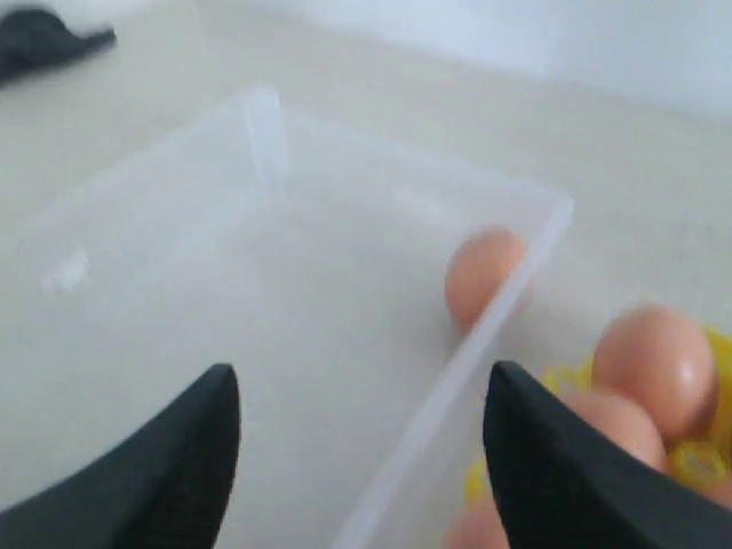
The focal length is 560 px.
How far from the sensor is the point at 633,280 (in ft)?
1.087

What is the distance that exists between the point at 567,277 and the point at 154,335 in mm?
247

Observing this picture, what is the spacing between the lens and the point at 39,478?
0.267 meters

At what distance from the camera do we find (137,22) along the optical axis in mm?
833

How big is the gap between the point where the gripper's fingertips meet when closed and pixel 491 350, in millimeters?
144

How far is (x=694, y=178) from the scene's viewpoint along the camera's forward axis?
1.323ft

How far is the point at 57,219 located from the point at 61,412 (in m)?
0.105

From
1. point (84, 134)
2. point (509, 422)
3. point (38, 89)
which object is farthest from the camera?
point (38, 89)

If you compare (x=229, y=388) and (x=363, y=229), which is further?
(x=363, y=229)

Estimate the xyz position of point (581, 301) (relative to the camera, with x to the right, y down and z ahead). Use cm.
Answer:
(12.4, 2.9, 32.2)

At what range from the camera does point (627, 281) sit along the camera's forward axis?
1.086ft

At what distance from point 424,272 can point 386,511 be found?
18.5 cm

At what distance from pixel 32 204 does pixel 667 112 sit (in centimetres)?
53.0

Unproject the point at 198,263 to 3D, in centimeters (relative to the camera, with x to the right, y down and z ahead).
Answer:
(-11.2, 0.8, 38.0)

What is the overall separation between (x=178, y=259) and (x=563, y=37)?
0.382 meters

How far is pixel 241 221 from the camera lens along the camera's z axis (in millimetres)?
413

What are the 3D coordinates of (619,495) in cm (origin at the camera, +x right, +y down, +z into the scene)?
(3.2, 3.1, 7.2)

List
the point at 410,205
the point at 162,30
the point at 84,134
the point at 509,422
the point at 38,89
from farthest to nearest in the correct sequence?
the point at 162,30
the point at 38,89
the point at 84,134
the point at 410,205
the point at 509,422

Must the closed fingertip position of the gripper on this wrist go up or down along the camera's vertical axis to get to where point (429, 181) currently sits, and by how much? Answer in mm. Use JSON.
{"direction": "up", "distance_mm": 75}

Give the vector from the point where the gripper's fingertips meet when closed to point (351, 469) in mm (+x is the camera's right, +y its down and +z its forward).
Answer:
(-5, 67, 136)

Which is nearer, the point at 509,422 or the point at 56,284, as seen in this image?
the point at 509,422

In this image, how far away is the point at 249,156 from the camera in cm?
42.1

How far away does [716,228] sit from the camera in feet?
1.181

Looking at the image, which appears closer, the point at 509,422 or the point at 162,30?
the point at 509,422

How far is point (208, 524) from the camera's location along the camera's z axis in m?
0.101

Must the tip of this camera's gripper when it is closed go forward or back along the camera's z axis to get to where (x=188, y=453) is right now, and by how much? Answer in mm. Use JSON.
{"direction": "back", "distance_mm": 31}

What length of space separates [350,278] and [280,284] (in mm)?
44
